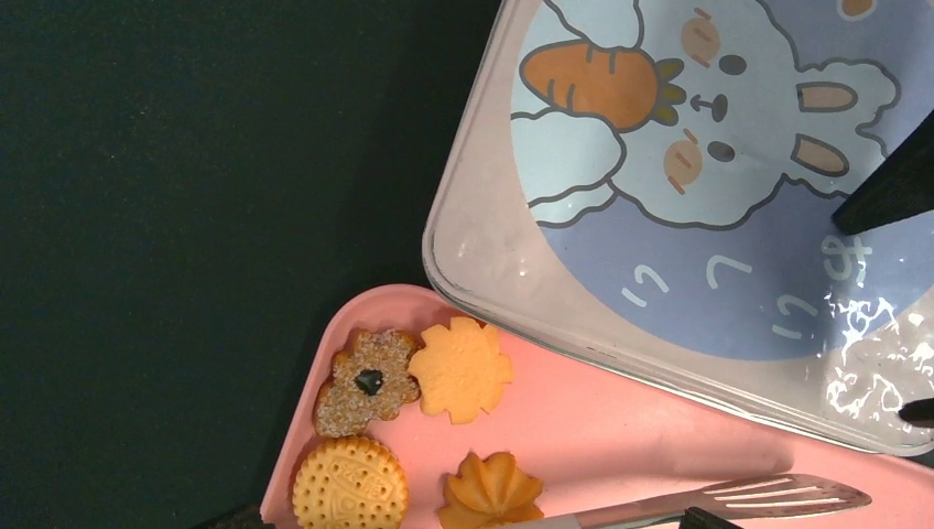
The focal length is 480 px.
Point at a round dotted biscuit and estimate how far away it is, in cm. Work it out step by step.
Position in the image: (351, 487)
Opposite edges: (295, 483), (406, 483)
Apparent size = 406 - 295 = 111 px
Real size ≈ 4.6 cm
Depth = focal length * real size / apparent size = 480 * 4.6 / 111 = 19.9 cm
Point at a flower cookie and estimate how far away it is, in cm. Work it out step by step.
Position in the image: (365, 393)
Opposite edges: (366, 331), (366, 425)
Apparent size = 425 - 331 = 94 px
Real size ≈ 4.0 cm
Depth = focal length * real size / apparent size = 480 * 4.0 / 94 = 20.4 cm
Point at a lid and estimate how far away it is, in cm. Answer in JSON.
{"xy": [679, 126], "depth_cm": 16.3}
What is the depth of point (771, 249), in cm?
15.8
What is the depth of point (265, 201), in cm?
21.5
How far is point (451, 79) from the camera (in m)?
0.22
